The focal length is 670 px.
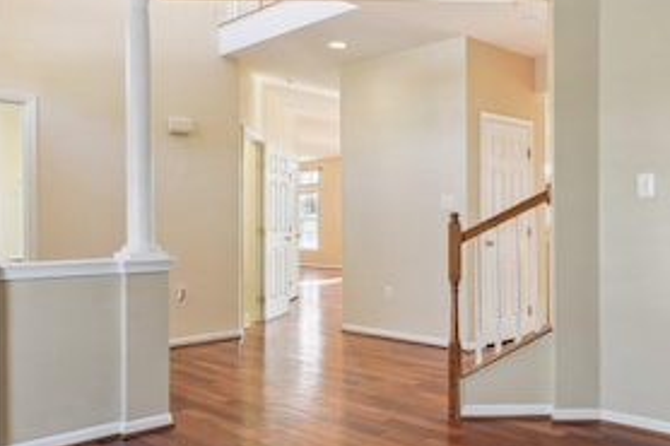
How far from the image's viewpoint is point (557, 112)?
3.45 meters

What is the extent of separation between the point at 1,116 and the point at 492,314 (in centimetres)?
481

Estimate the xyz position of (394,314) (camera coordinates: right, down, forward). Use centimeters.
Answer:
(57, 81, 599)

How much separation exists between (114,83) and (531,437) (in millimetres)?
4090

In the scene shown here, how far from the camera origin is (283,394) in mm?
4201

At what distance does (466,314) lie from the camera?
5.64m

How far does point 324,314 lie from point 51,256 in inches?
124

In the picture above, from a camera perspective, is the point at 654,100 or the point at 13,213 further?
the point at 13,213

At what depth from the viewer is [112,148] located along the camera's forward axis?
217 inches

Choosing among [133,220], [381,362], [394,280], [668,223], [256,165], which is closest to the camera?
[668,223]

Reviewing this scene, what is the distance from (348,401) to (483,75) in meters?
3.02

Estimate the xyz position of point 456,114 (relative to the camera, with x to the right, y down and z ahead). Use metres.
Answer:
(1.04, -0.90, 5.45)

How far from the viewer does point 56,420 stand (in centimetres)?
340

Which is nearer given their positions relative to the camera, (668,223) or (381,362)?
(668,223)

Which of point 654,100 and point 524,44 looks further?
point 524,44

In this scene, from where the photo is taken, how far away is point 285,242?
8342 millimetres

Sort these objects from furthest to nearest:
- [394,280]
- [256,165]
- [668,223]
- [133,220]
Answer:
1. [256,165]
2. [394,280]
3. [133,220]
4. [668,223]

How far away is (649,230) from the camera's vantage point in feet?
10.4

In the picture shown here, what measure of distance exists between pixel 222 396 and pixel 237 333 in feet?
6.52

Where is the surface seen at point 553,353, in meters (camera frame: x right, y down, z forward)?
(1.19, 0.70, 3.48)

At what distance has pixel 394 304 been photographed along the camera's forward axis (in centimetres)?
598

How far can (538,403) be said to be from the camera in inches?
139

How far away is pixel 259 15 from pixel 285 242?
3307mm
